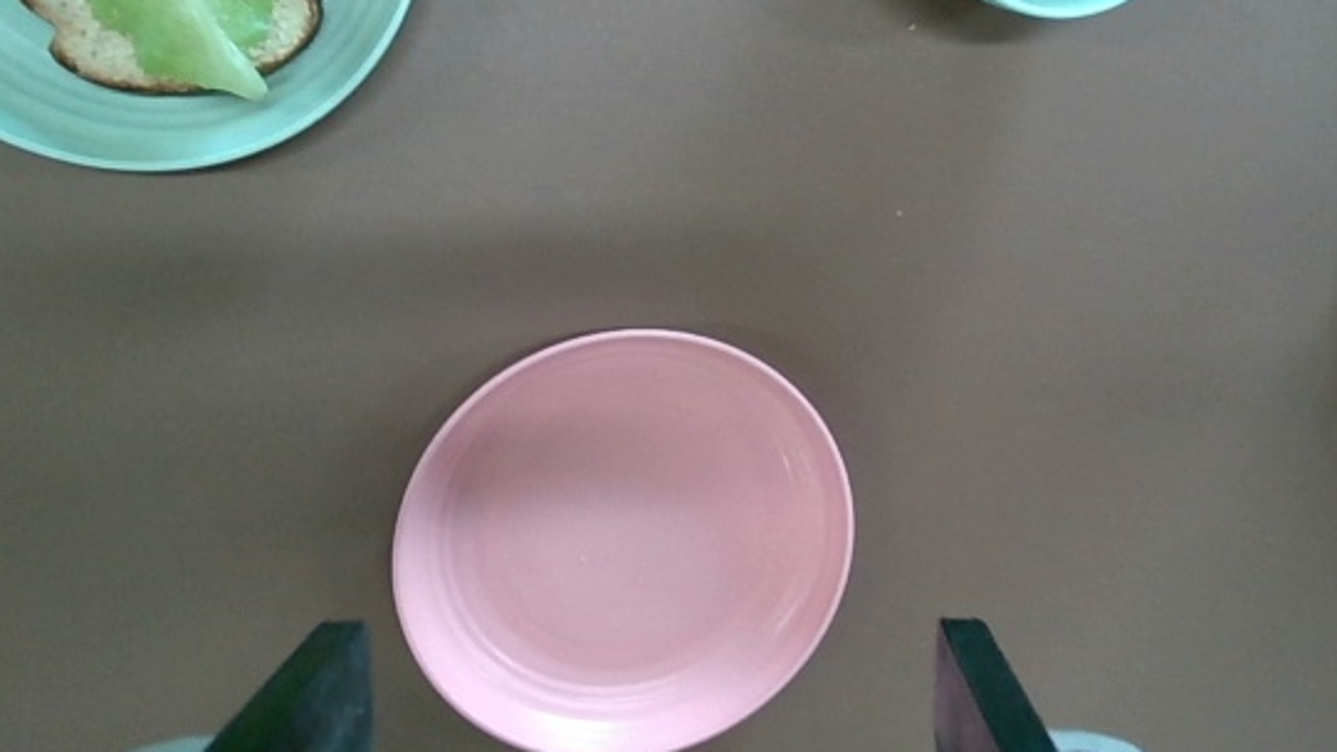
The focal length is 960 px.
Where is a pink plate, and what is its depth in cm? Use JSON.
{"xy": [624, 528], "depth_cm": 43.1}
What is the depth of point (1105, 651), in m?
0.510
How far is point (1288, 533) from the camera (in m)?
0.525
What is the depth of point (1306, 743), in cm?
55.6
